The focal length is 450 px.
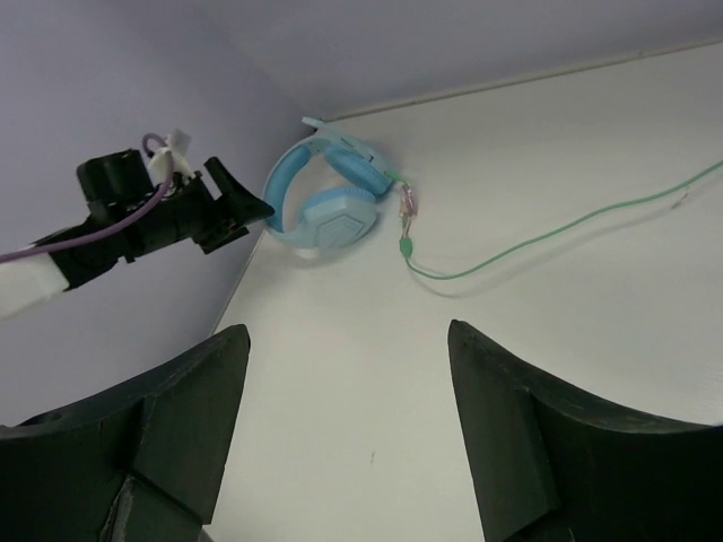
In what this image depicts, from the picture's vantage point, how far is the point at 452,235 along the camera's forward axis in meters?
0.546

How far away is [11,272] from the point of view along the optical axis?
41.7 centimetres

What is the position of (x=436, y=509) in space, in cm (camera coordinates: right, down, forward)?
(6.6, 21.5, 40.5)

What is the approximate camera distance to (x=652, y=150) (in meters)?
0.433

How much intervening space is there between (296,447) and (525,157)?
0.447 metres

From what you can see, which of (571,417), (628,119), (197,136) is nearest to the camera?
(571,417)

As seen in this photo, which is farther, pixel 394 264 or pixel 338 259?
pixel 338 259

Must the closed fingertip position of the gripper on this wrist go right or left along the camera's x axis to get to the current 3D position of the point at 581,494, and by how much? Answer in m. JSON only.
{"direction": "right", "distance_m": 0.035}

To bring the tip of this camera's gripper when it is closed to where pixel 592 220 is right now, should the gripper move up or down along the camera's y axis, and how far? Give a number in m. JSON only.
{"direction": "up", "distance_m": 0.072}

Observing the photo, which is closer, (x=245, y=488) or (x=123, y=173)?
(x=123, y=173)

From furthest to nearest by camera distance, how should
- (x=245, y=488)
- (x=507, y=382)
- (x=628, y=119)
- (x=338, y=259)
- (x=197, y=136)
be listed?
(x=197, y=136) > (x=338, y=259) > (x=245, y=488) > (x=628, y=119) > (x=507, y=382)

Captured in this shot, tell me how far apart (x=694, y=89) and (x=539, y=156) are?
153mm

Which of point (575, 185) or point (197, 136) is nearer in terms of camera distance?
point (575, 185)

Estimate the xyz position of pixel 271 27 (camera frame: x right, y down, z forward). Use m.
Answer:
(-0.155, -0.416, 0.747)

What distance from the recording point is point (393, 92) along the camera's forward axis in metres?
0.765

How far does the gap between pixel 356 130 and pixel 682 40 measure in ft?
1.599

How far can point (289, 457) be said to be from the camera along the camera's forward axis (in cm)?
54.4

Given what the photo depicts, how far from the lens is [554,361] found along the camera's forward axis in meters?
0.399

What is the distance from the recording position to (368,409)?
50.5cm

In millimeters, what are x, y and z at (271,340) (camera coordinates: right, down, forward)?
(-139, 100, 676)

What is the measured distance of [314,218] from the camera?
0.601 meters

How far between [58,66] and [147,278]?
0.345 meters

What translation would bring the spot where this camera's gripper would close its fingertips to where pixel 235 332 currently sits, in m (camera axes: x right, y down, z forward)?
(-0.034, -0.002, -0.014)

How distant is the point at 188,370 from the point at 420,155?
604 mm

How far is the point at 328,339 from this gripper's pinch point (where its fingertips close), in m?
0.458

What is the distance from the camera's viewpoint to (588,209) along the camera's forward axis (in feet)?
1.469

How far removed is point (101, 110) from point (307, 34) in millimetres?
349
